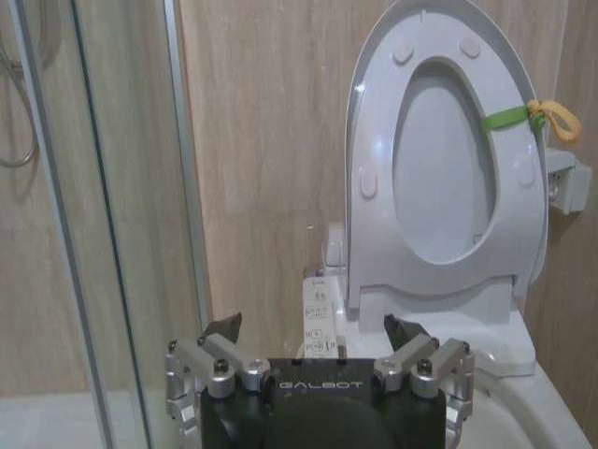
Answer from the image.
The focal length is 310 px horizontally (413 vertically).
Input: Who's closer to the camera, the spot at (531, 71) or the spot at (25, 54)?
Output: the spot at (25, 54)
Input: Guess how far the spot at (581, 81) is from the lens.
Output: 736 millimeters
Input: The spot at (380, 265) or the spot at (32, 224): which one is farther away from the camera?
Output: the spot at (32, 224)
